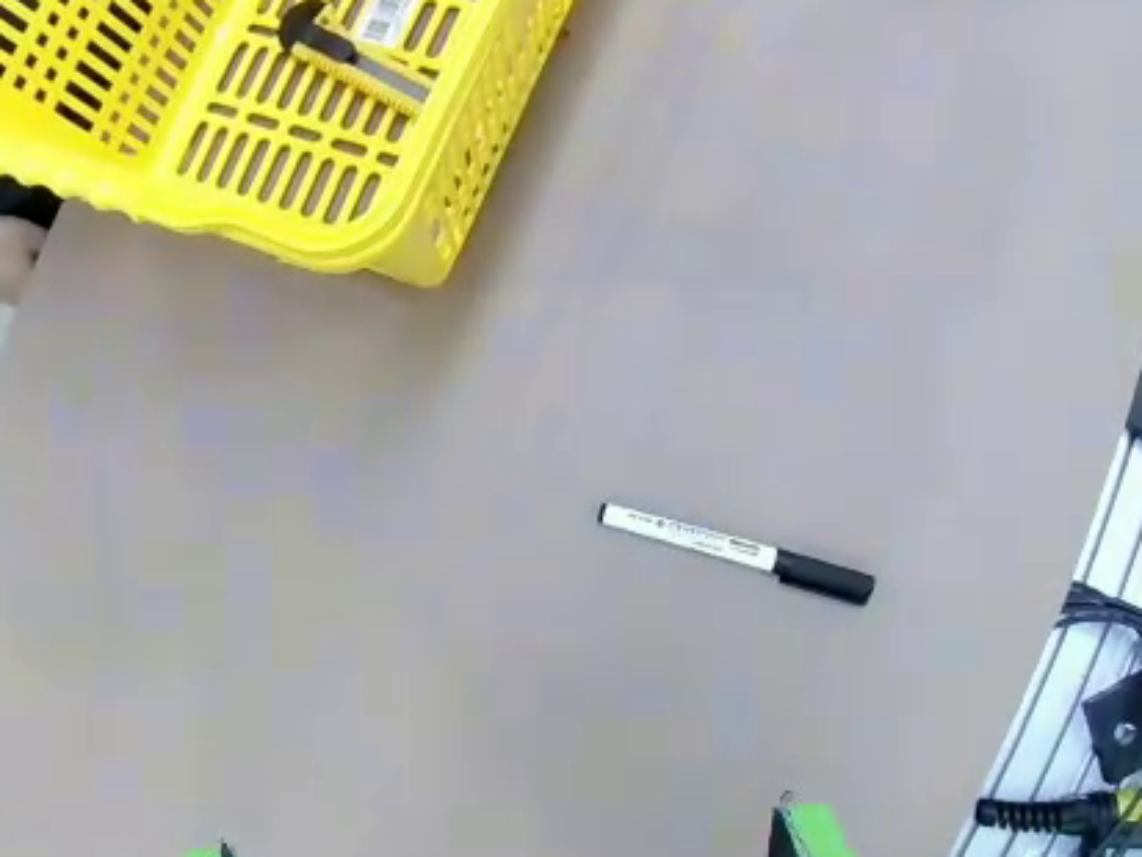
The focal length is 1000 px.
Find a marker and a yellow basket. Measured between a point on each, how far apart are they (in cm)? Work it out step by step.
Marker: at (808, 573), depth ≈ 45.5 cm
Yellow basket: at (89, 48), depth ≈ 44.7 cm
Offset in the image plane ≈ 44.4 cm
Depth offset = 45.5 - 44.7 = 0.8 cm
Straight-line distance = √(offset in the image plane² + depth offset²) = √(44.4² + 0.8²) = 44.4 cm
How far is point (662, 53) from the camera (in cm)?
47.8
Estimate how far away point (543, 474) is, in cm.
49.0
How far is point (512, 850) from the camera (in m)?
0.49
